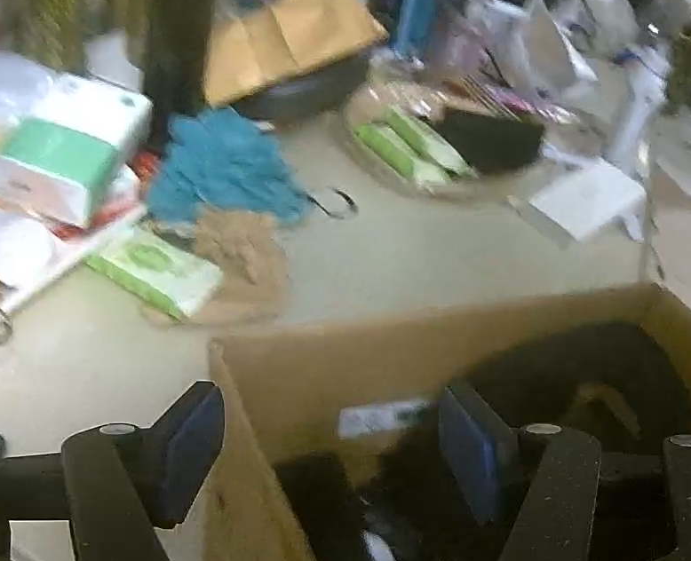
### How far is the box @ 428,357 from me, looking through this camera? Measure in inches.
11.9

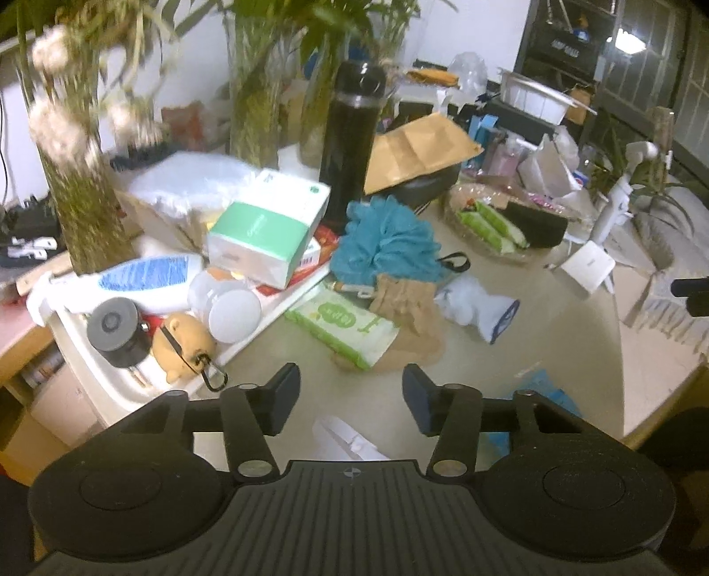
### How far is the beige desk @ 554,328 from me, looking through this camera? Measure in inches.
15.7

